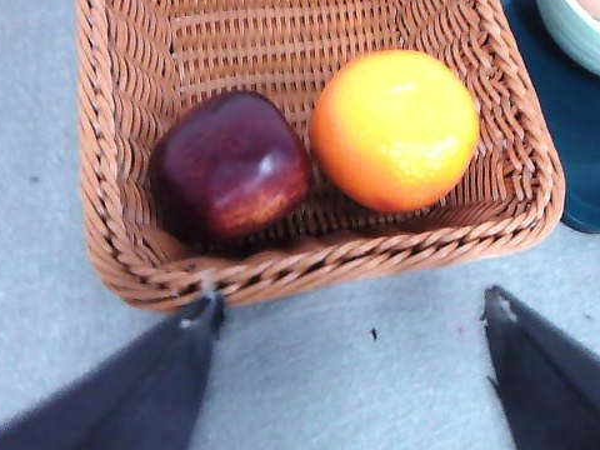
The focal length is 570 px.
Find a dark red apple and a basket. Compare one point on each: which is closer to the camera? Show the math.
Dark red apple: at (231, 166), depth: about 22.3 cm
Basket: at (264, 16), depth: about 32.6 cm
Compare the depths: 22.3 < 32.6
Closer to the camera: dark red apple
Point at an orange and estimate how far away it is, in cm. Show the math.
Location: (395, 131)
Edges: (338, 72), (452, 186)
Size in pixels = sqrt((452 - 338)^2 + (186 - 72)^2) = 161 px
Actual size: about 7.3 cm
Depth = focal length * actual size / size in pixels = 570 * 7.3 / 161 = 25.8 cm
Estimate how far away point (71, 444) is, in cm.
7.2
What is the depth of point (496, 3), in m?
0.29
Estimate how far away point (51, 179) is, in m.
0.28
